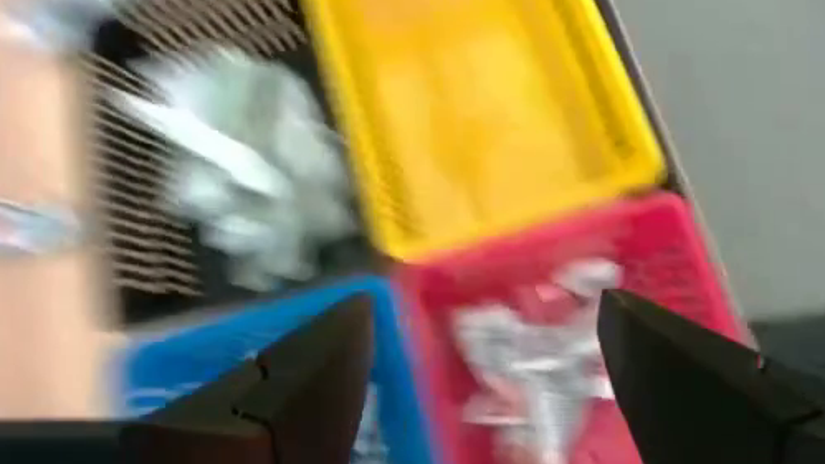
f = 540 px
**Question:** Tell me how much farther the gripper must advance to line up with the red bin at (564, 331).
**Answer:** 10.8cm in the pointing direction.

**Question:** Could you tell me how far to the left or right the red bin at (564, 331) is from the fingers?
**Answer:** That's 4.8cm to the right.

